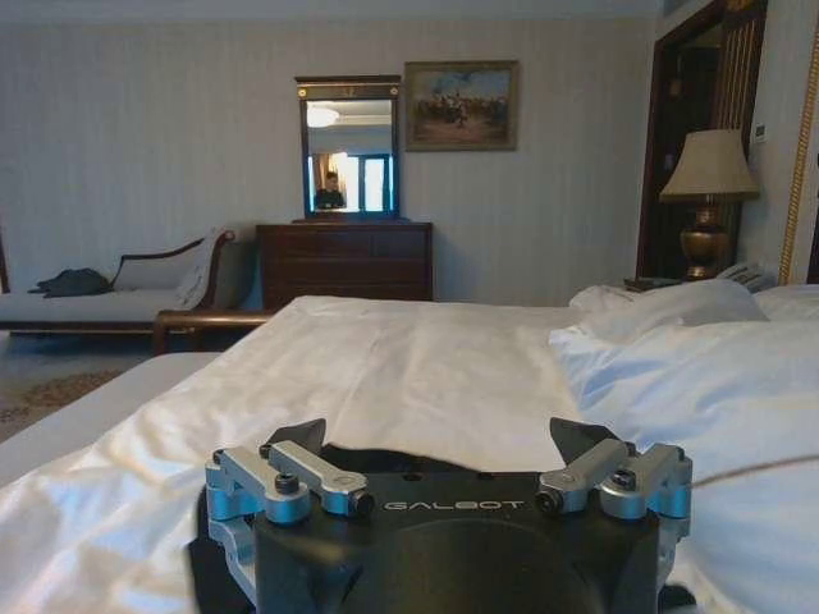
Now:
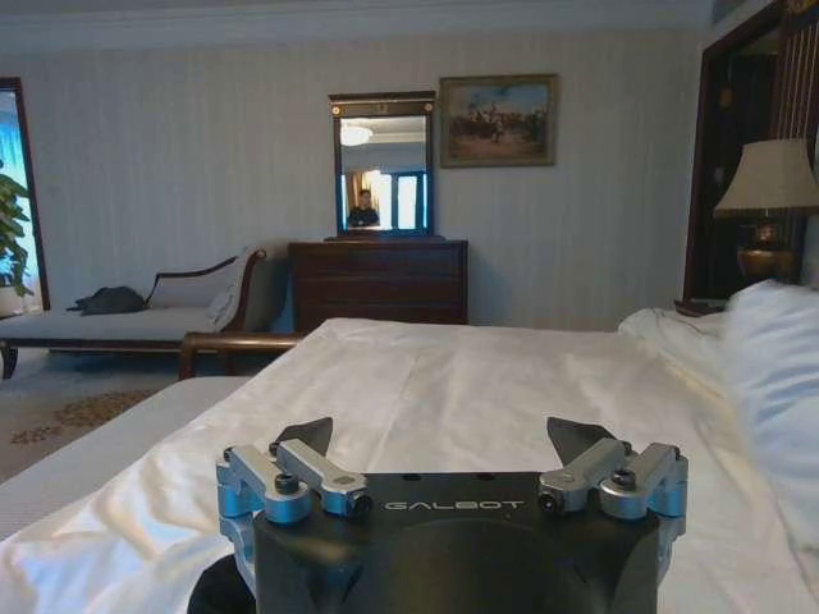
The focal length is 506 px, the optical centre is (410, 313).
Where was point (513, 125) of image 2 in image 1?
[477, 111]
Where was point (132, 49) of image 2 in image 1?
[90, 24]
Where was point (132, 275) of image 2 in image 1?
[96, 257]
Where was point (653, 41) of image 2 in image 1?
[609, 31]
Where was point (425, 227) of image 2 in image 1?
[392, 209]
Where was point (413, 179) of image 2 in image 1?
[380, 162]
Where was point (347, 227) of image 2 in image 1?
[314, 209]
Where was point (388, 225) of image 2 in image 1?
[355, 207]
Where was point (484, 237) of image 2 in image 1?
[448, 219]
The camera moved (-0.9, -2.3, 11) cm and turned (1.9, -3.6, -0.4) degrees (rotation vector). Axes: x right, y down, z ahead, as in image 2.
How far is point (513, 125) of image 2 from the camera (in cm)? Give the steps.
Same point in image 1: (477, 111)
Lens distortion: small
Without the rotation = (477, 111) rotated by (-1.9, 3.6, 0.4) degrees = (510, 129)
Disparity in y = 129 − 125 = 4 px, too small to triangulate
Depth by eye ≈ 341.9 cm
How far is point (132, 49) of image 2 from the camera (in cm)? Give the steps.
Same point in image 1: (90, 24)
Lens distortion: small
Without the rotation = (90, 24) rotated by (-1.9, 3.6, 0.4) degrees = (140, 54)
Disparity in x = 140 − 132 = 8 px, too small to triangulate
Depth by eye ≈ 349.1 cm
